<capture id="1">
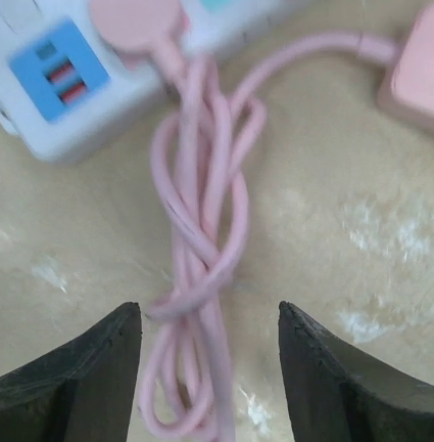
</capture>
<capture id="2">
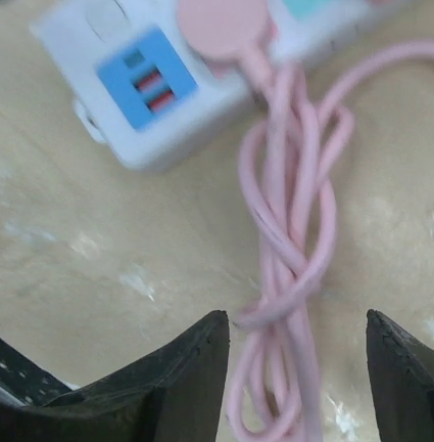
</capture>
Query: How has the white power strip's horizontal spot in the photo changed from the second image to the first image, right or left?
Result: left
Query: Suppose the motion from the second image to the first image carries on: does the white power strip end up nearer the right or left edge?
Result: left
